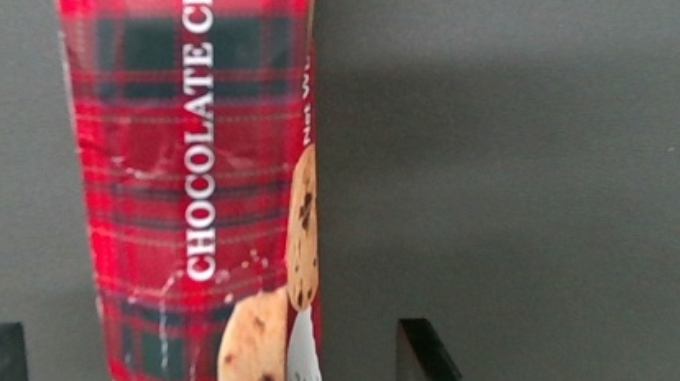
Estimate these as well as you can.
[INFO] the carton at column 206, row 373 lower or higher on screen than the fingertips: Lower
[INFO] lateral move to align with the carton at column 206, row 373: Right: 0.4 centimetres
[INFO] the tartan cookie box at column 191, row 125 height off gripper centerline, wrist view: Up: 6.2 centimetres
